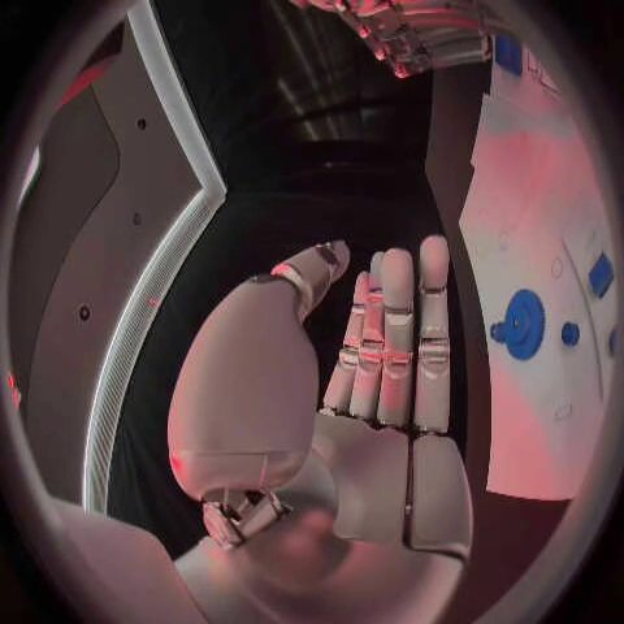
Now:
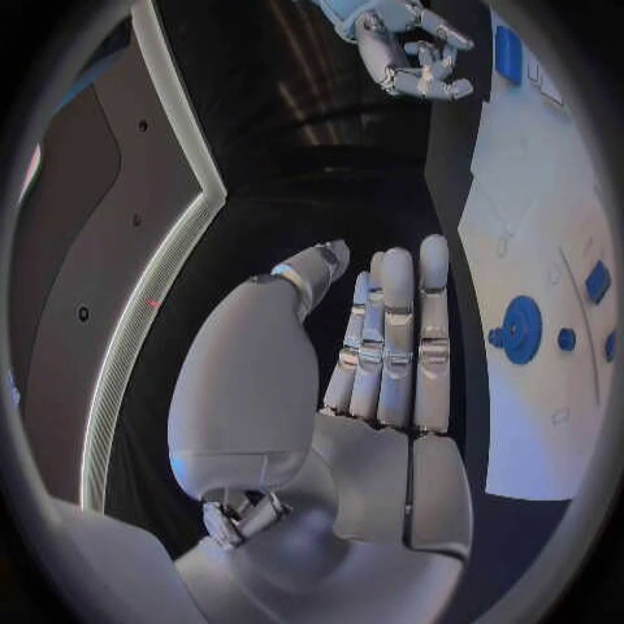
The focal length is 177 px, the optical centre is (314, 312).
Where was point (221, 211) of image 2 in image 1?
[221, 208]
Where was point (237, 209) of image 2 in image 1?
[237, 207]
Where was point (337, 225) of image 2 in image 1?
[336, 223]
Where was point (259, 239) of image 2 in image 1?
[259, 236]
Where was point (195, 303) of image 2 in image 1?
[196, 301]
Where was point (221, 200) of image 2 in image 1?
[221, 198]
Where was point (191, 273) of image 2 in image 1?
[191, 271]
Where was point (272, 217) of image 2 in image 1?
[272, 214]
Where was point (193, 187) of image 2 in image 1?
[192, 185]
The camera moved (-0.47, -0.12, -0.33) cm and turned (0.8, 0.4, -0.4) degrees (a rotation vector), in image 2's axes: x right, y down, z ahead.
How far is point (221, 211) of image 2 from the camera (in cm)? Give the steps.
Same point in image 1: (221, 208)
Lens distortion: too large to triangulate
Depth ≈ 117.6 cm
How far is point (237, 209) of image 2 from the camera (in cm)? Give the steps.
Same point in image 1: (237, 207)
Lens distortion: too large to triangulate
Depth ≈ 110.4 cm
